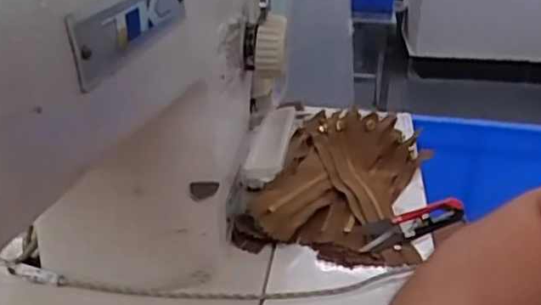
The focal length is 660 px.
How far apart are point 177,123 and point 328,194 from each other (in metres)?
0.202

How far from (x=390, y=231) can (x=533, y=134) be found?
0.483m

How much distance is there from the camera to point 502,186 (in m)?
0.835

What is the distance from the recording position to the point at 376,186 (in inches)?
20.38

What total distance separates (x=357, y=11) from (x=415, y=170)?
165.7 centimetres

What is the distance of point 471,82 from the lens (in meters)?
2.708

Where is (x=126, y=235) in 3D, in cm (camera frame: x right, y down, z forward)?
(-8.5, 4.9, 38.4)

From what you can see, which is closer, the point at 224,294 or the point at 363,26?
the point at 224,294

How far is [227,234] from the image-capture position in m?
0.437

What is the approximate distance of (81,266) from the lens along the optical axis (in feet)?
1.305

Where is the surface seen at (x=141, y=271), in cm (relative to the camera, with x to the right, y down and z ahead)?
(-7.8, 7.2, 39.2)

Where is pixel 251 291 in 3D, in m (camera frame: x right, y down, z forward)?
(-0.012, 0.086, 0.401)

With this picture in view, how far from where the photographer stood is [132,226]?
0.380 m

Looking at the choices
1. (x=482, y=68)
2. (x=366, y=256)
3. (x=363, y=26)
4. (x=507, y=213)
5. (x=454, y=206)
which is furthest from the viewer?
(x=482, y=68)

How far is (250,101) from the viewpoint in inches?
19.91

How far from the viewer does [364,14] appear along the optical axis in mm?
2206

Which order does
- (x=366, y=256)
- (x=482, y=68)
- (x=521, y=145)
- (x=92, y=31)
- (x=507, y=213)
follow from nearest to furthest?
(x=92, y=31)
(x=507, y=213)
(x=366, y=256)
(x=521, y=145)
(x=482, y=68)

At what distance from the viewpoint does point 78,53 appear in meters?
0.198

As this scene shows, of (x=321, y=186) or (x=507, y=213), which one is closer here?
(x=507, y=213)

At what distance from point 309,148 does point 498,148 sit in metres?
0.376

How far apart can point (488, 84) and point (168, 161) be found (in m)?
2.495

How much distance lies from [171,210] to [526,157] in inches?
24.14

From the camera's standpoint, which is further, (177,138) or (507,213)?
(507,213)
